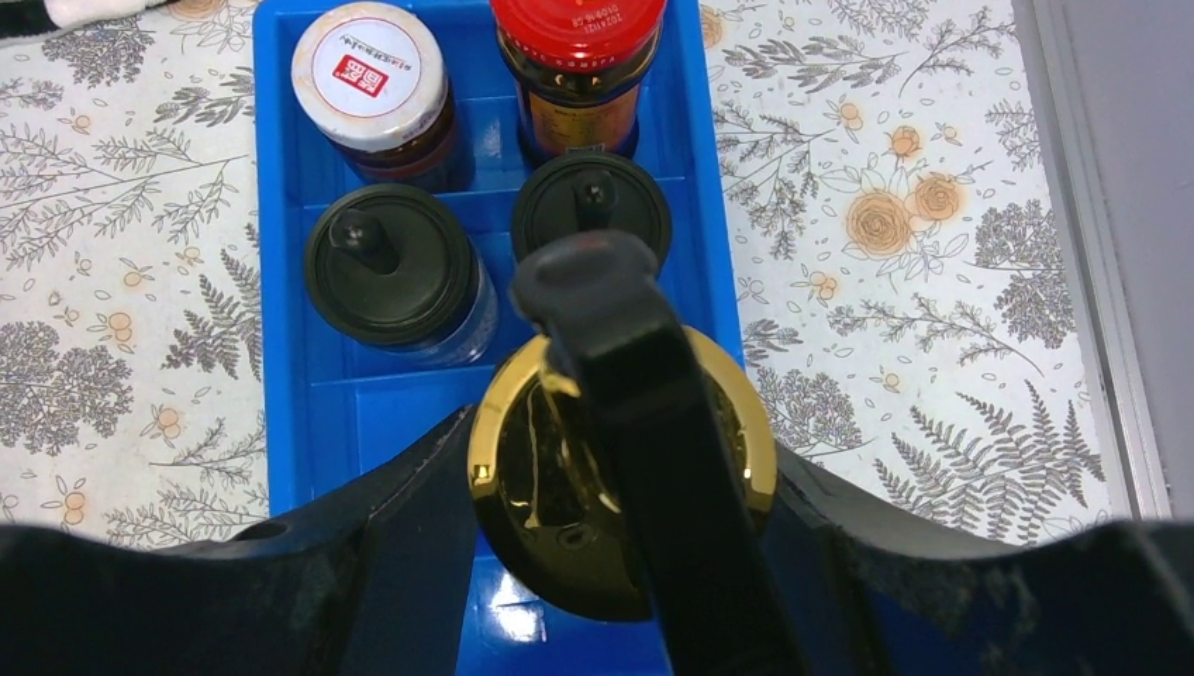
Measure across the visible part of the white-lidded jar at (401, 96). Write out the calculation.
True size ≈ 5.7 cm
Edge pixels: (314, 124), (449, 82)
Apparent size = sqrt((449 - 314)^2 + (124 - 82)^2) = 141 px
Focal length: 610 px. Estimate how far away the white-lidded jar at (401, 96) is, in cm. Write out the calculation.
Distance from the camera = focal length * true size / apparent size = 610 * 5.7 / 141 = 24.7 cm
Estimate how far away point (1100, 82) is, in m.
0.394
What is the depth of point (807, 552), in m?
0.076
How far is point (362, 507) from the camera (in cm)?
8.5
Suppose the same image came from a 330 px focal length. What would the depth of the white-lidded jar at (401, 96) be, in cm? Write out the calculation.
Distance from the camera = focal length * true size / apparent size = 330 * 5.7 / 141 = 13.3 cm
